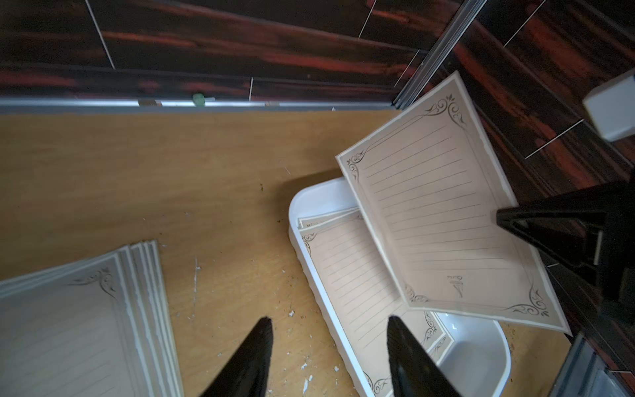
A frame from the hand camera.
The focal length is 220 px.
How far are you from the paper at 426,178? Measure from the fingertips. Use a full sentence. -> The distance separating the paper at 426,178 from the fingertips is 20 cm.
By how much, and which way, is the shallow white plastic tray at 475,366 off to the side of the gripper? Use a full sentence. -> Measured sideways from the fingers, the position of the shallow white plastic tray at 475,366 is 22 cm to the right.
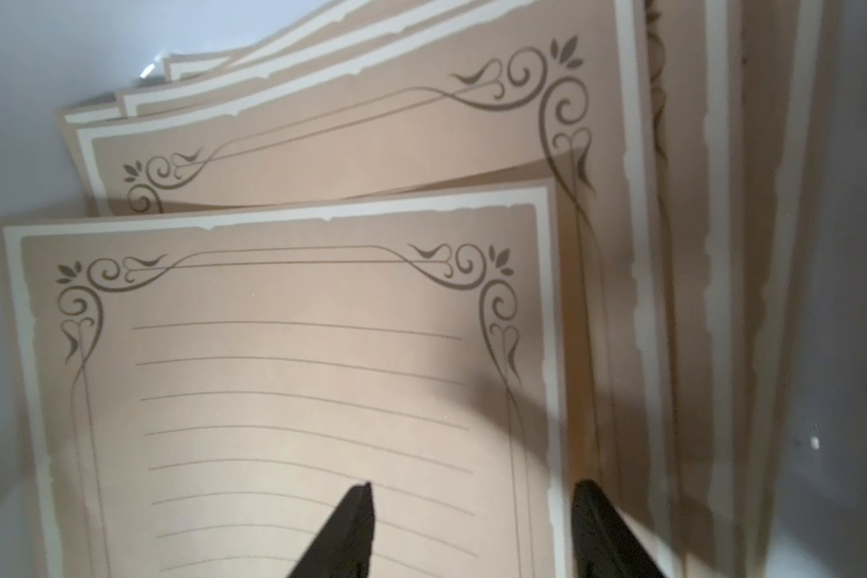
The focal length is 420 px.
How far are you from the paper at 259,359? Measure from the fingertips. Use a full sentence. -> The distance separating the paper at 259,359 from the fingertips is 8 cm.
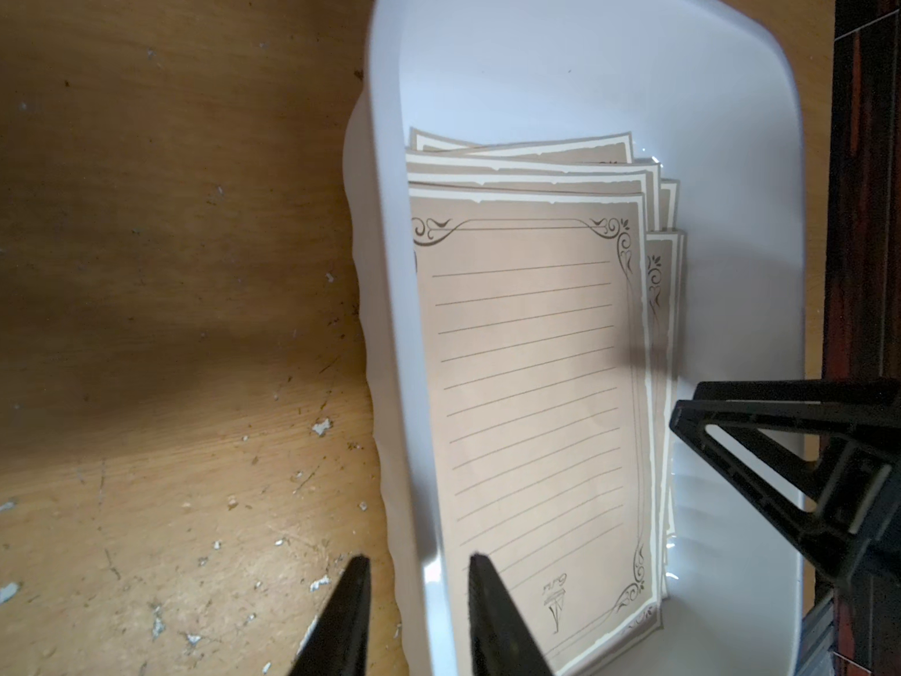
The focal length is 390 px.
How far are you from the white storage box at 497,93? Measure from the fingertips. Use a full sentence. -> The distance separating the white storage box at 497,93 from the fingertips is 17 cm.
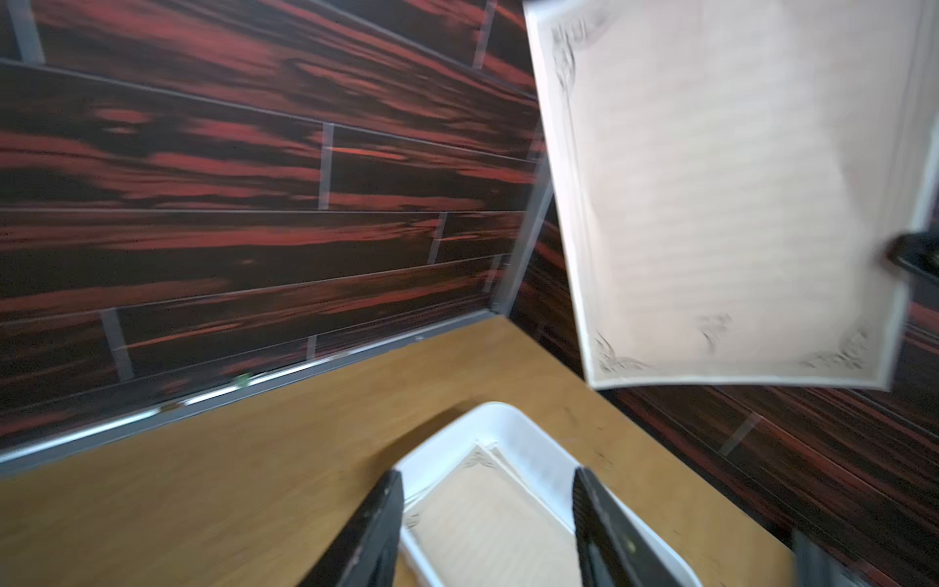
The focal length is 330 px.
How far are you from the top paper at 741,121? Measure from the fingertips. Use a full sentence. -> The distance separating the top paper at 741,121 from the fingertips is 22 cm.
